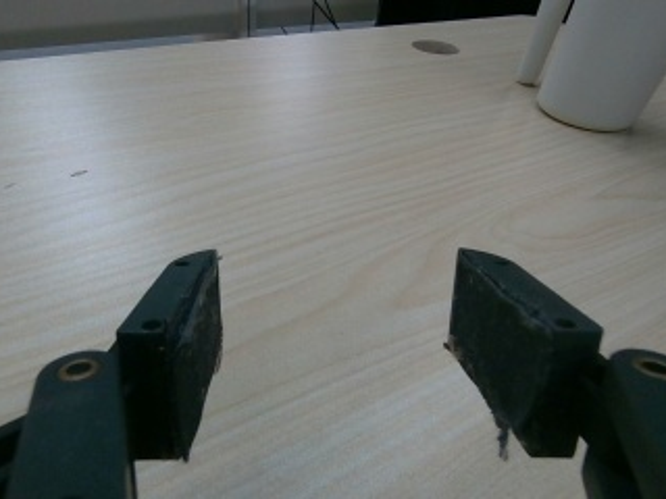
How far off is the cup @ 615,63 from whoever took this picture? Answer in mm.
Answer:
305
How far off is the point at 615,379 from whoever took this picture? Answer in mm.
Answer:
65
How far off is the point at 560,125 from whoever took this picture? Answer in mm.
Answer:
347
How far off is the point at 48,260 from whoever took this picture? Answer in mm.
Answer:
183
